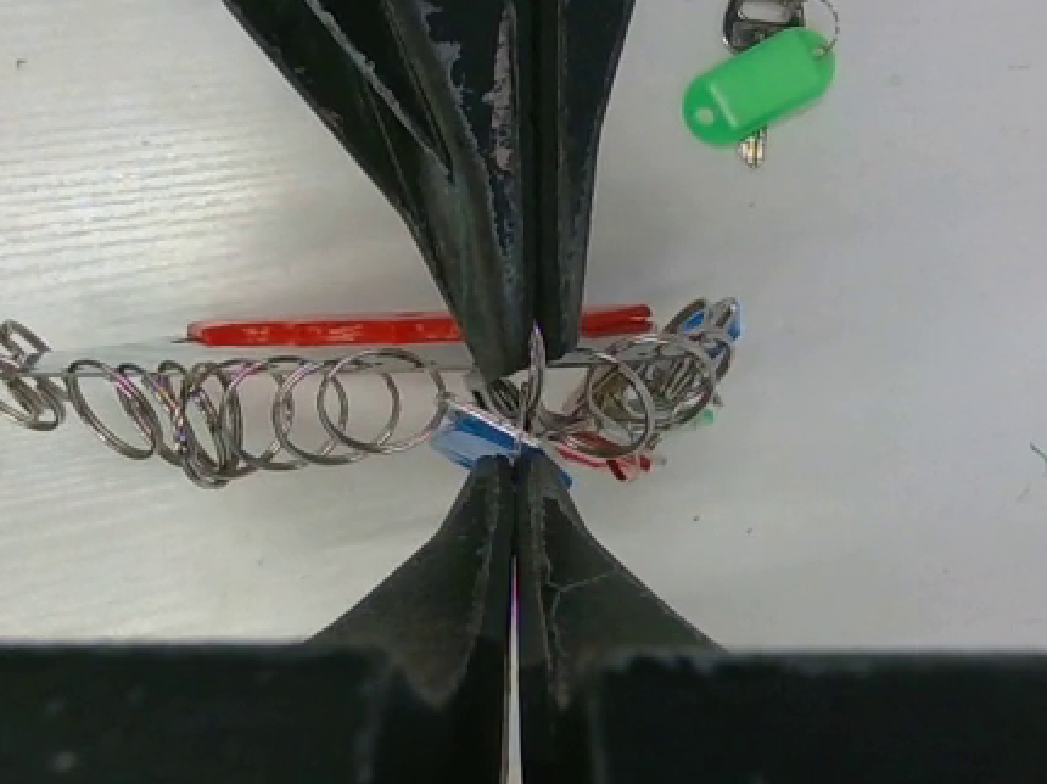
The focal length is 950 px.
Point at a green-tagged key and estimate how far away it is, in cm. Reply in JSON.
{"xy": [785, 71], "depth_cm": 27.4}
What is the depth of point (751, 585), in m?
0.272
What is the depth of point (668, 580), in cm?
26.8
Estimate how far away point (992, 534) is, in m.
0.286
